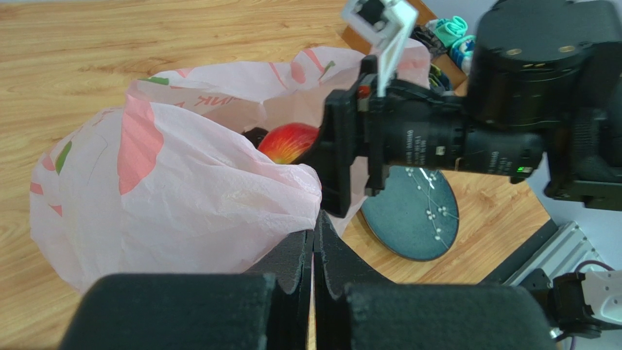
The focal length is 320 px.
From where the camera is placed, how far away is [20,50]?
429mm

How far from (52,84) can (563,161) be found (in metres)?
0.577

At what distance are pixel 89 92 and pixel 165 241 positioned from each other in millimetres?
428

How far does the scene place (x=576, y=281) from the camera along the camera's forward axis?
47.5cm

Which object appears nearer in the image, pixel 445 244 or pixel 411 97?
pixel 411 97

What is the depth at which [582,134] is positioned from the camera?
0.185 metres

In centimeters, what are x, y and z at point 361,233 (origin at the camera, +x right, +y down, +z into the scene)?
(7.6, 9.0, 51.6)

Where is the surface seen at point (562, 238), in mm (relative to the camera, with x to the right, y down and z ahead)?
(558, 137, 704)

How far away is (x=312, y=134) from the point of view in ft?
0.965

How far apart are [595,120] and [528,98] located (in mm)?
47

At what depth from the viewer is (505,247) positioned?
2.059ft

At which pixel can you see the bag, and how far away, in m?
[182,197], 0.130 m

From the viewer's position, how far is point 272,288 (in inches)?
1.34

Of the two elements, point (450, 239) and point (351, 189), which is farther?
point (450, 239)

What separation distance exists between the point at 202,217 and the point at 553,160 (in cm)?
22.0

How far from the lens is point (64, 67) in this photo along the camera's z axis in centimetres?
44.1

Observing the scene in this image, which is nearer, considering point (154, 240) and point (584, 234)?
point (154, 240)

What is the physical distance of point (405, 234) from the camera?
533 mm
